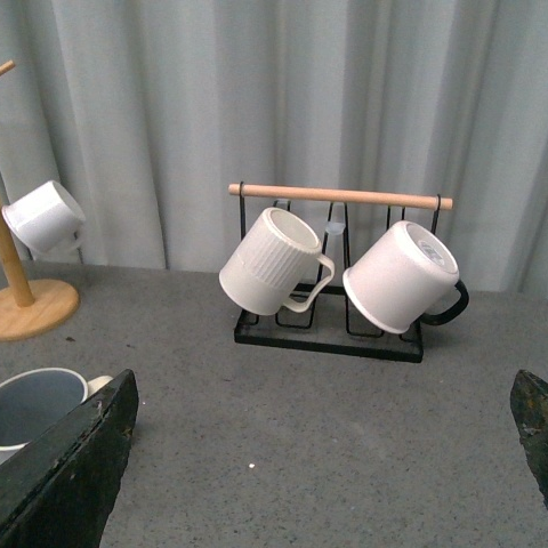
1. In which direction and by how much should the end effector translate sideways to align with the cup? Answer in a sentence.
It's 21.7 cm to the left.
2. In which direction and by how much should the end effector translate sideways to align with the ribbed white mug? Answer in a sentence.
It's 1.5 cm to the left.
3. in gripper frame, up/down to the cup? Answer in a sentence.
You need 21.2 cm down.
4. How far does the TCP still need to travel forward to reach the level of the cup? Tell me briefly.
19.5 cm.
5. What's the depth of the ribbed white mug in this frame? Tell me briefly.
Somewhere near 47.9 cm.
